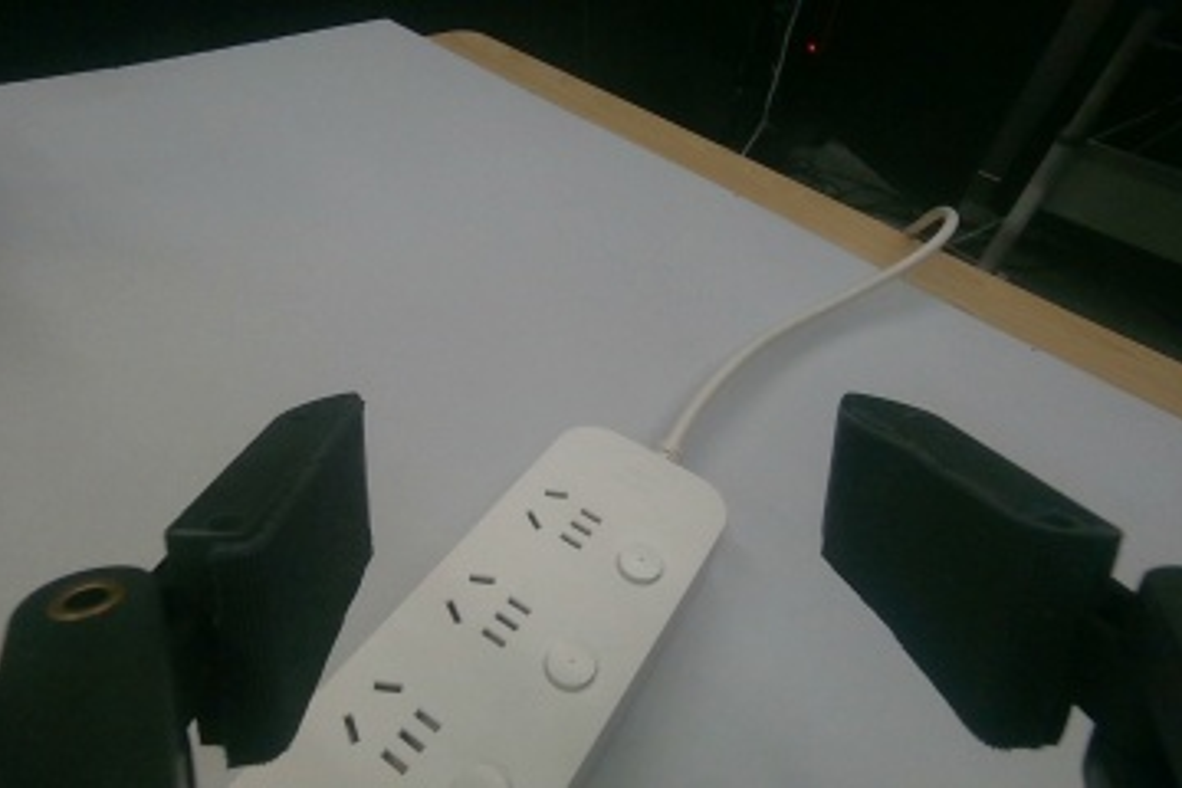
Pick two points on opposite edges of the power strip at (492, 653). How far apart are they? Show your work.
Physical size ≈ 6.6 cm
Edges: (421, 586), (593, 749)
Size in the image = sqrt((593 - 421)^2 + (749 - 586)^2) = 237 px
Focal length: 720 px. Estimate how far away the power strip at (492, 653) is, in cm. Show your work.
Depth = focal length * physical size / size in the image = 720 * 6.6 / 237 = 20.1 cm
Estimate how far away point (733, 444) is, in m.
0.32
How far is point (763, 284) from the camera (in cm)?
41.4
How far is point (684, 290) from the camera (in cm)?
40.3
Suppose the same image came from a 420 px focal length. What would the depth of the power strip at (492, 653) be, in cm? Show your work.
Depth = focal length * physical size / size in the image = 420 * 6.6 / 237 = 11.7 cm
